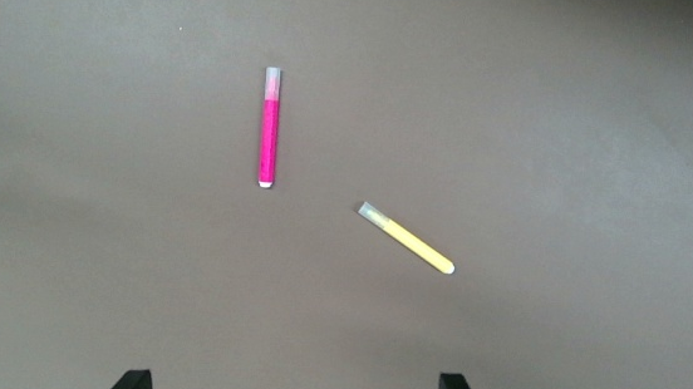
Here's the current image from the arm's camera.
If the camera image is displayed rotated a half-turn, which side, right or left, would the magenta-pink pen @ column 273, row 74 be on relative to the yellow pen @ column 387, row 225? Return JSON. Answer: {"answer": "right"}
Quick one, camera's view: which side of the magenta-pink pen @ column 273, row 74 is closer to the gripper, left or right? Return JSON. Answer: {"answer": "right"}
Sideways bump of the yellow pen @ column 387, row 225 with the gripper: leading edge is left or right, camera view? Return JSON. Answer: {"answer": "right"}
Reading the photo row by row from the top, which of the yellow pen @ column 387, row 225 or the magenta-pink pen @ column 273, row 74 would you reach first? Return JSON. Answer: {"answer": "the magenta-pink pen"}
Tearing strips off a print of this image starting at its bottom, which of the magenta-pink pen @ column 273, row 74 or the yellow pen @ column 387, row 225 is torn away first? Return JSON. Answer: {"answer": "the yellow pen"}
